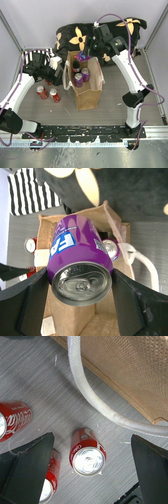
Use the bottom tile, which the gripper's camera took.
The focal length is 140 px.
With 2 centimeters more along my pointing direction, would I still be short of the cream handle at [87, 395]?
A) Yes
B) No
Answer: A) Yes
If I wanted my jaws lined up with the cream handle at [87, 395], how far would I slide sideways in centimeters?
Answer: Left 0.6 centimeters
